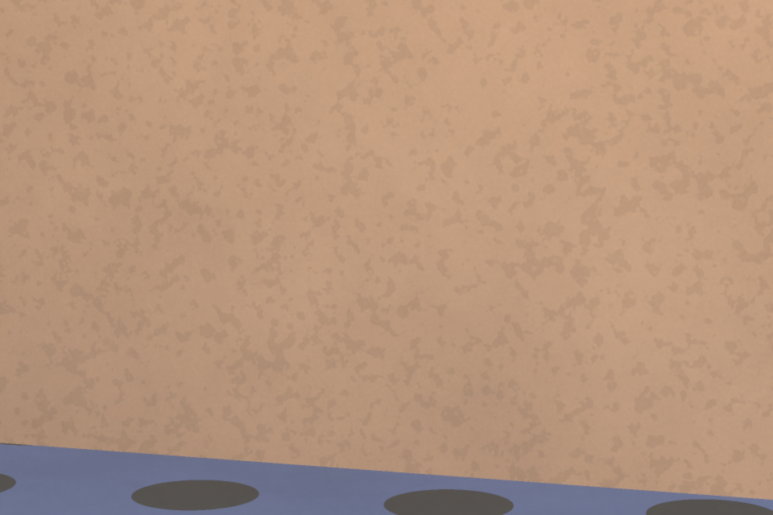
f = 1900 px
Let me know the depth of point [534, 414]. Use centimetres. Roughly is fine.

43

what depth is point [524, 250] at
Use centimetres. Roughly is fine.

43

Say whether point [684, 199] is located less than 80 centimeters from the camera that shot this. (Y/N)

Y

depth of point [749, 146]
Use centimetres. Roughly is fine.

41

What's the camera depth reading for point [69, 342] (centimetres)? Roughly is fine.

46

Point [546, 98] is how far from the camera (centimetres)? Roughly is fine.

42

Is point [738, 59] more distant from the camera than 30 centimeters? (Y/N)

Y

